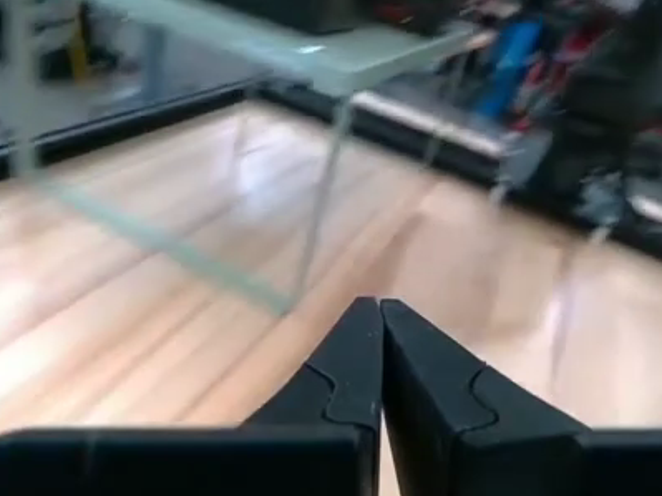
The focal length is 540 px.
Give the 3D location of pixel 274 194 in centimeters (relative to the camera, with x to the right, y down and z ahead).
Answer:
(-4.8, -4.5, 45.7)

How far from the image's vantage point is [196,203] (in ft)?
1.36

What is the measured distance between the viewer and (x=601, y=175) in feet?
1.79

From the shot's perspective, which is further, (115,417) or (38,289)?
(38,289)

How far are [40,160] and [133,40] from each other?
3140 mm

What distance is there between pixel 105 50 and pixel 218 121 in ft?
8.68

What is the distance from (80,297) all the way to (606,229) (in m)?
0.48

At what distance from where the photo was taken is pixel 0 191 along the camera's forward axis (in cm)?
36.4

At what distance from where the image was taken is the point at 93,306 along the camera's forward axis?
0.975ft

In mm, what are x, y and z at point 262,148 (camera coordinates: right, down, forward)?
(-68, -99, 532)

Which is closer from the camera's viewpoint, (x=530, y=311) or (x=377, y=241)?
(x=530, y=311)

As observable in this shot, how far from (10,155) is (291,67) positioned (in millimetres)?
237

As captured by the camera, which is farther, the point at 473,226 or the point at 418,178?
the point at 418,178

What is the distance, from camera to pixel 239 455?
0.04 m

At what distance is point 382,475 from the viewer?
25.2cm

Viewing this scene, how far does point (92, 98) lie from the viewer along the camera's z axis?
98.91 inches

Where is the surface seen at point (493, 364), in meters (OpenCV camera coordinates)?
(0.102, 0.073, 0.339)

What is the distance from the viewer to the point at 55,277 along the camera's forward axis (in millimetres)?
307

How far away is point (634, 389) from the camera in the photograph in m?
0.35

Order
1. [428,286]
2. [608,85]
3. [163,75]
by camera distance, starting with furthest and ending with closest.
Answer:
[163,75]
[608,85]
[428,286]

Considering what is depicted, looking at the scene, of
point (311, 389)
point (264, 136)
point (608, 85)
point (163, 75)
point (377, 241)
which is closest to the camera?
point (311, 389)

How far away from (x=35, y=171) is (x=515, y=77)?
320.4cm

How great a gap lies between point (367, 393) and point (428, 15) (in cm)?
36.4
